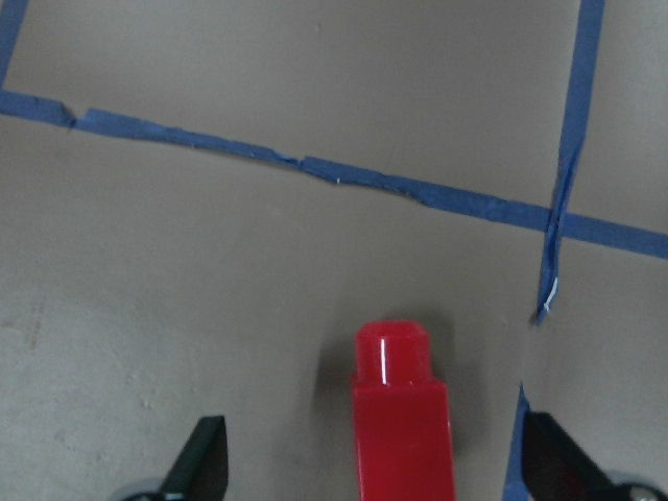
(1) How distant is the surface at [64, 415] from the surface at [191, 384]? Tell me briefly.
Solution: roughly 5.0 centimeters
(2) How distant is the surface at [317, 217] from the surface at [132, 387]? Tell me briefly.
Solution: roughly 9.7 centimeters
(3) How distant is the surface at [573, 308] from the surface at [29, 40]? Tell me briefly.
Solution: roughly 24.7 centimeters
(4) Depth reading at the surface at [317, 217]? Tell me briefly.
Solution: Close to 19.4 centimeters.
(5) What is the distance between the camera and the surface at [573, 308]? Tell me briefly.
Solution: Roughly 19.3 centimeters from the viewpoint.
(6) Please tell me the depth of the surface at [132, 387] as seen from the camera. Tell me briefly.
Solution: Close to 18.7 centimeters.
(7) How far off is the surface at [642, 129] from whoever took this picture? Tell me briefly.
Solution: It's roughly 20.1 centimeters from the lens.
